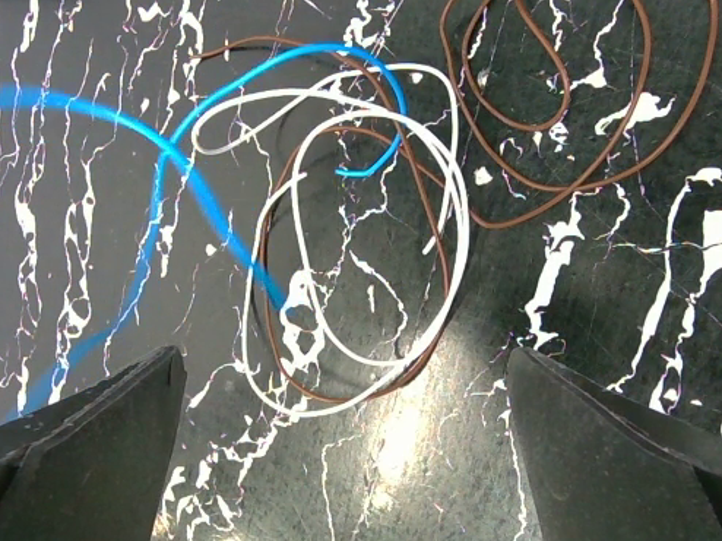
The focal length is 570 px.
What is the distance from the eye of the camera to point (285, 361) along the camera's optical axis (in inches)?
10.04

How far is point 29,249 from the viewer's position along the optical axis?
35.1cm

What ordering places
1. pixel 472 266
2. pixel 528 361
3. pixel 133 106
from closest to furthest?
pixel 528 361 < pixel 472 266 < pixel 133 106

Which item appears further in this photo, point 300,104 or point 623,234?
point 300,104

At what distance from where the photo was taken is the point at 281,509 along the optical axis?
25.6 cm

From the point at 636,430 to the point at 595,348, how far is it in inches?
4.36

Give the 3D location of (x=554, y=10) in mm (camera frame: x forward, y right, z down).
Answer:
(202, 67, -90)

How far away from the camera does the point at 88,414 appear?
9.6cm

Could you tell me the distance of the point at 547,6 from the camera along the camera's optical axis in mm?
203

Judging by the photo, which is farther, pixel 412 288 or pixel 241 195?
pixel 241 195

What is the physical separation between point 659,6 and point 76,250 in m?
0.31

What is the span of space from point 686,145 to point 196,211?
21.0 centimetres

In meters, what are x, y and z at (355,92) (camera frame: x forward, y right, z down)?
(0.239, -0.002, -0.074)

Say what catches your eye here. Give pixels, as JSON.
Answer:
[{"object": "blue cable", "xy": [97, 110]}, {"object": "brown cable coil", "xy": [538, 211]}, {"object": "white cable", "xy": [455, 222]}]

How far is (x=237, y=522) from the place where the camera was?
0.27m

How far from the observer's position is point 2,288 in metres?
0.36

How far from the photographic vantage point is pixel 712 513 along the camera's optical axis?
6.5cm

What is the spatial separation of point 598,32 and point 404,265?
0.346 ft
